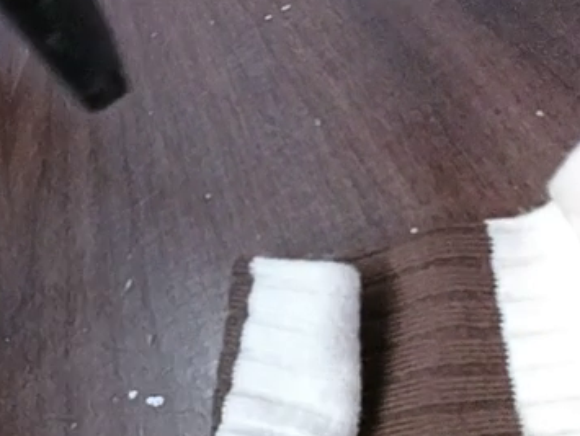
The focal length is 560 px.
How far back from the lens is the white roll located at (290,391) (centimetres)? 9.2
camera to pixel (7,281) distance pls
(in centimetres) 16.1
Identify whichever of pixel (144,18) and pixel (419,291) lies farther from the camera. pixel (144,18)
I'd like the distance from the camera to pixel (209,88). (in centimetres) 15.2
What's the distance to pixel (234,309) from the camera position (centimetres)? 10.8
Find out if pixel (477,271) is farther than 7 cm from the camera Yep
